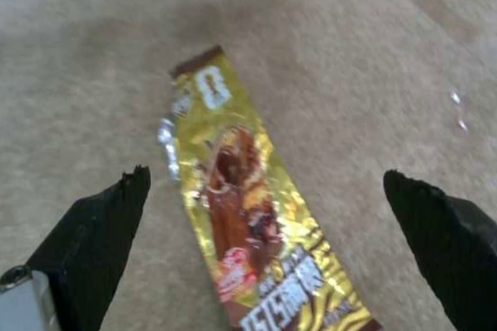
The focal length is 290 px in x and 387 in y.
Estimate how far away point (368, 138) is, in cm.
25.9
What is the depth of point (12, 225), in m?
0.188
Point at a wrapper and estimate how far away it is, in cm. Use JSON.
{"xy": [295, 308], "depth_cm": 16.8}
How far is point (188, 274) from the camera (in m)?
0.183
